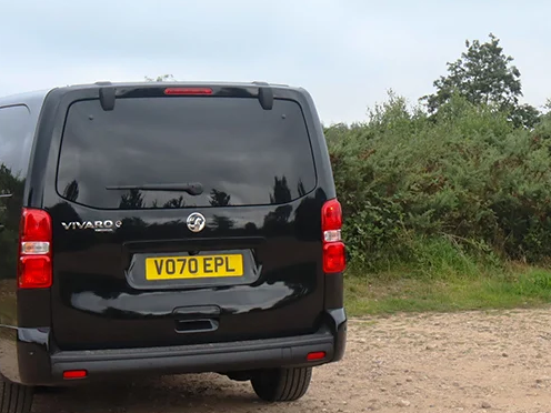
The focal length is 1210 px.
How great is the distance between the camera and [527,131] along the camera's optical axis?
1731 cm

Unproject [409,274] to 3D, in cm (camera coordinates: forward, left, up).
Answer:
(1342, -149, -76)

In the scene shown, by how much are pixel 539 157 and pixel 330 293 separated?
8.95 meters

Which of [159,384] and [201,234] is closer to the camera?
[201,234]

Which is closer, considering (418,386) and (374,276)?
(418,386)

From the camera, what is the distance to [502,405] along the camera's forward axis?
718 cm

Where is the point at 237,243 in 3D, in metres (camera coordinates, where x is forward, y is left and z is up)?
(6.44, 0.20, -0.20)

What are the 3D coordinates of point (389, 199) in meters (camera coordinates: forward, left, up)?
(13.82, -1.30, 0.08)

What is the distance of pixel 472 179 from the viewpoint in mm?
14519

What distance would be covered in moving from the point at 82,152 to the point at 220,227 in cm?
80

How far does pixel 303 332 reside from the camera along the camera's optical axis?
6568 millimetres

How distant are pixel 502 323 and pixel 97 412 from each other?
492cm

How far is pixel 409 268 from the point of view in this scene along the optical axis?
13.5 m

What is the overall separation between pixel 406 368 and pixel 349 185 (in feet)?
16.9

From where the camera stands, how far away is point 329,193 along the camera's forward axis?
6.67 m

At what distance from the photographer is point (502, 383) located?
796cm

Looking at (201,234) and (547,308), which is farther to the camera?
(547,308)

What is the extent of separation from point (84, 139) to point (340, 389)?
259cm

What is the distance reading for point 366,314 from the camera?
1187 cm

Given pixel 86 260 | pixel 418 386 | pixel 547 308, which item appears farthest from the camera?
pixel 547 308

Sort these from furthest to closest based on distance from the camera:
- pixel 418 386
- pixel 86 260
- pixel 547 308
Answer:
pixel 547 308
pixel 418 386
pixel 86 260

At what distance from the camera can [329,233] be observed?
21.8 feet

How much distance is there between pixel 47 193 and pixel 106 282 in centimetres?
54
